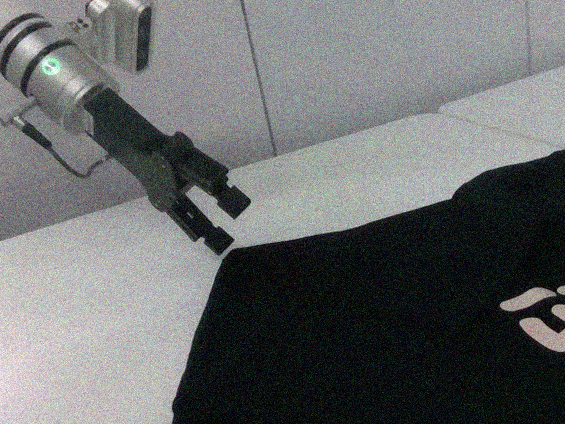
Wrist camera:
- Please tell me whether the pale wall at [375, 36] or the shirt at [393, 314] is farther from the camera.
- The pale wall.
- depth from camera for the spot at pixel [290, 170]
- 0.705 metres.
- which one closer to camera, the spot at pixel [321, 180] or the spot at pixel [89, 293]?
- The spot at pixel [89, 293].
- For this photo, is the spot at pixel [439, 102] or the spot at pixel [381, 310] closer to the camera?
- The spot at pixel [381, 310].
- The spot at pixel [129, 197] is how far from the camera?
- 0.786 metres.
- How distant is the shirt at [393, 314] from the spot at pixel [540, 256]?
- 0.115 metres.
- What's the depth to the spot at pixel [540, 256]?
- 0.426 metres.
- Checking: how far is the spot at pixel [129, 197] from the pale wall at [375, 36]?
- 0.376 metres.
